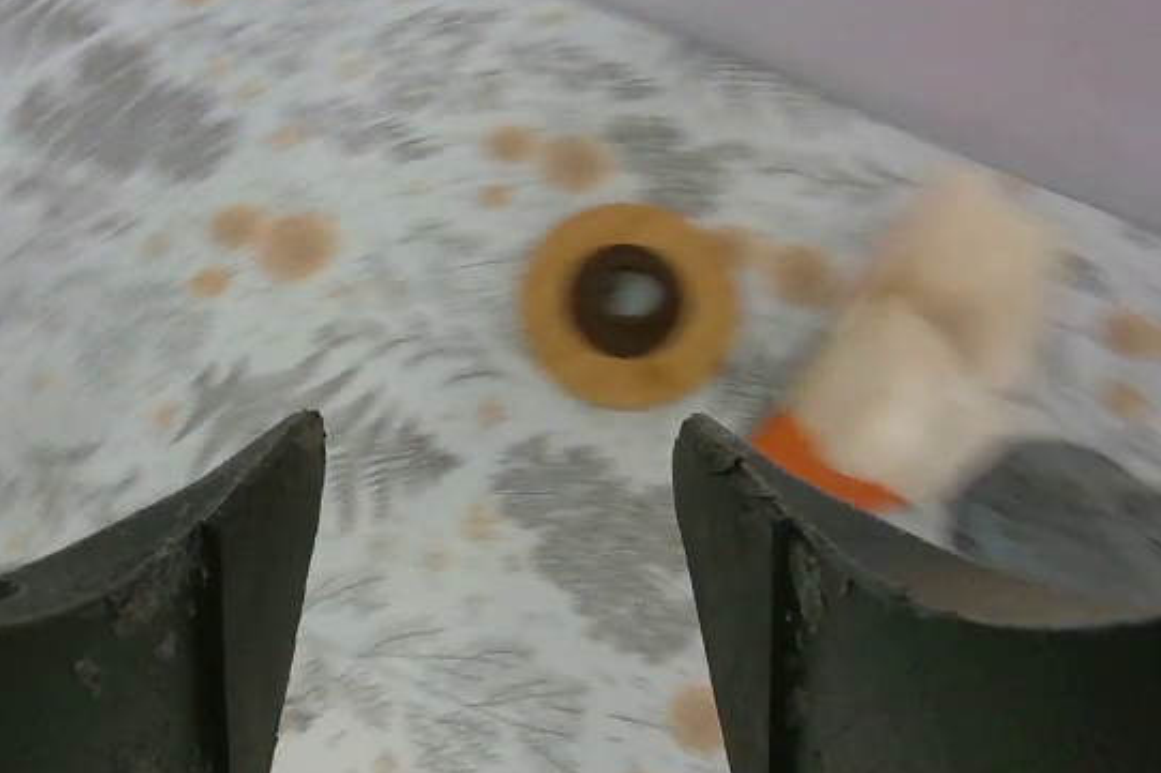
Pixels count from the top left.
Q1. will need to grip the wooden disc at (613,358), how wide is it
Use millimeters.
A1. around 116 mm

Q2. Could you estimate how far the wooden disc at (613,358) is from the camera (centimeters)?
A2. around 44.7 cm

